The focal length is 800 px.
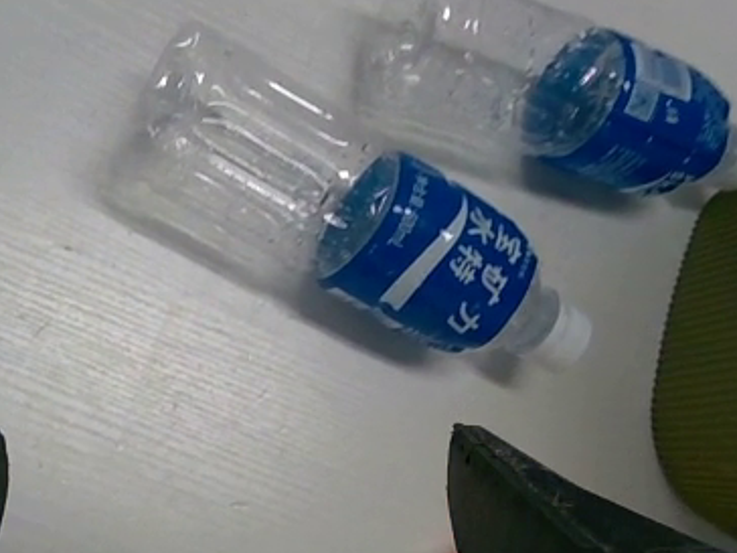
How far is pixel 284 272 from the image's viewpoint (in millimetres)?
342

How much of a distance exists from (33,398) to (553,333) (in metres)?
0.21

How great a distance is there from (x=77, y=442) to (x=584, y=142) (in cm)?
25.2

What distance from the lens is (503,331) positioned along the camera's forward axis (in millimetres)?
330

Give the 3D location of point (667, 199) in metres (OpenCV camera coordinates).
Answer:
(0.155, -0.039, 0.448)

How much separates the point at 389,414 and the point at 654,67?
0.19 meters

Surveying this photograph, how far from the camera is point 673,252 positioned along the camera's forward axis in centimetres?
44.3

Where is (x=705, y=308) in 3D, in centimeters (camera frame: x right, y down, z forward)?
(16.2, 1.7, 41.2)

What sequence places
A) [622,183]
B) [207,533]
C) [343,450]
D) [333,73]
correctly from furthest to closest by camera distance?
[622,183]
[333,73]
[343,450]
[207,533]

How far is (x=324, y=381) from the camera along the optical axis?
339mm

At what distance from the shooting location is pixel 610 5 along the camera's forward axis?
0.46 meters

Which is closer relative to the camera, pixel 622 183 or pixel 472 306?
pixel 472 306

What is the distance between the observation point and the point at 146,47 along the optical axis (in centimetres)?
33.7

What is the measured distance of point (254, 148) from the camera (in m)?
0.34

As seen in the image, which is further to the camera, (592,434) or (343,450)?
(592,434)

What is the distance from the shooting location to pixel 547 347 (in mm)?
343

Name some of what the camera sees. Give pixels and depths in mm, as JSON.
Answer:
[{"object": "blue bottle", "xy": [339, 213], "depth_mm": 325}]

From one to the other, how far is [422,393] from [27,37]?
8.83 inches
